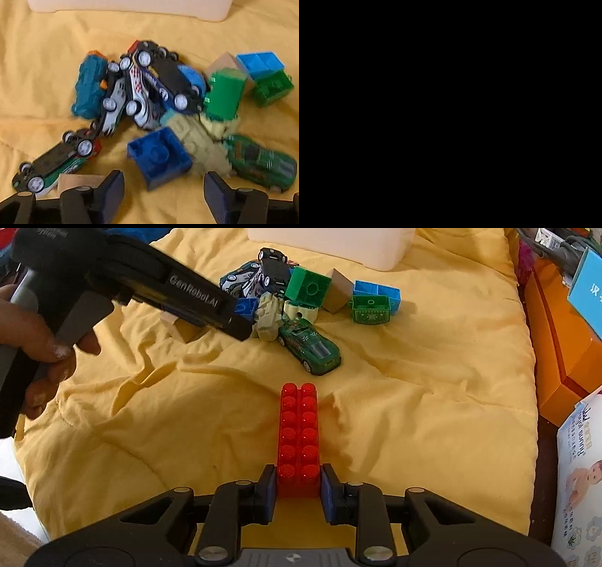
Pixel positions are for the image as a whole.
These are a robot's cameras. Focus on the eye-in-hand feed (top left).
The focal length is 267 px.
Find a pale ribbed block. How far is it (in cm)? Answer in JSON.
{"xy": [201, 145], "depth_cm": 18.0}
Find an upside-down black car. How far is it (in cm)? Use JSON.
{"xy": [56, 167], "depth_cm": 15.6}
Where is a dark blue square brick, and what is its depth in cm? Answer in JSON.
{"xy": [160, 158], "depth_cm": 16.8}
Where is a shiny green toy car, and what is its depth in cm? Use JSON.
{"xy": [261, 161], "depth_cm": 17.9}
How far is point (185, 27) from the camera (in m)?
0.283
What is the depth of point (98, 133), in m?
0.178
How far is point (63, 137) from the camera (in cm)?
17.9
